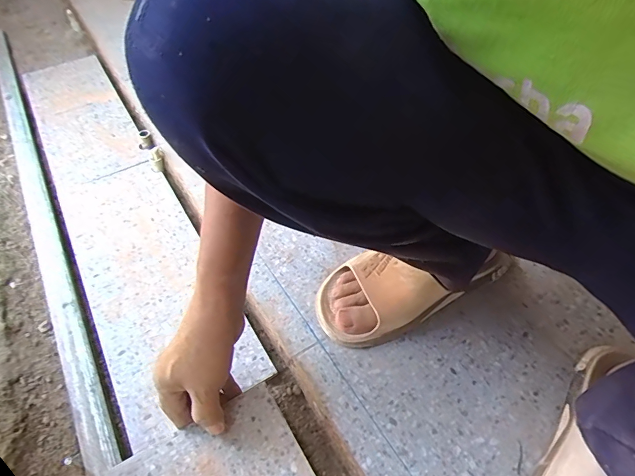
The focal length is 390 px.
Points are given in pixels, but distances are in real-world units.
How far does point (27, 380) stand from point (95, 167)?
396mm

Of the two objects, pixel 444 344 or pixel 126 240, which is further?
pixel 126 240

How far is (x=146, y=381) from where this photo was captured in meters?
0.481

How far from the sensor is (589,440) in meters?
0.336

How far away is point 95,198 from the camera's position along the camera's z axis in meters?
0.685

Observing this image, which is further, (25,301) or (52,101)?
(52,101)

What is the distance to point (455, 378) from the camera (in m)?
0.460

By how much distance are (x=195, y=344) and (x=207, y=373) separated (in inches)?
1.10

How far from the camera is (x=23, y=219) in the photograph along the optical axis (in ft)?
2.224

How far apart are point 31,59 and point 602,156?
1245mm

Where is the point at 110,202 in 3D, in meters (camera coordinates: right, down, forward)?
(-0.357, -0.062, 0.680)

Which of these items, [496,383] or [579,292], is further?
[579,292]

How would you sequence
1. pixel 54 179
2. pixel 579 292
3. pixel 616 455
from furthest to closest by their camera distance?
pixel 54 179 → pixel 579 292 → pixel 616 455

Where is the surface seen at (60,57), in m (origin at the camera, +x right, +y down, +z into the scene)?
(-0.667, -0.470, 1.024)

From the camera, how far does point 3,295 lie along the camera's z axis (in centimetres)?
56.1

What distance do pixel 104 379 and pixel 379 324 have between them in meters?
0.352

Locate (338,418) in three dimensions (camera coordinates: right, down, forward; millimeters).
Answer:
(23, 198, 432)

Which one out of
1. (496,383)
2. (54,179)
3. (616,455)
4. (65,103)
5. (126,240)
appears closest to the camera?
(616,455)

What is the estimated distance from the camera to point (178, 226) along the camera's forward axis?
2.117 ft

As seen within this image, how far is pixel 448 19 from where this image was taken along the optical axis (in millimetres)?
172

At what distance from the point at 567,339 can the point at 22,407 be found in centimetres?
67.1

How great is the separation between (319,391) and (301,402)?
4.3 cm

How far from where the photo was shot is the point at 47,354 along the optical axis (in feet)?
1.733
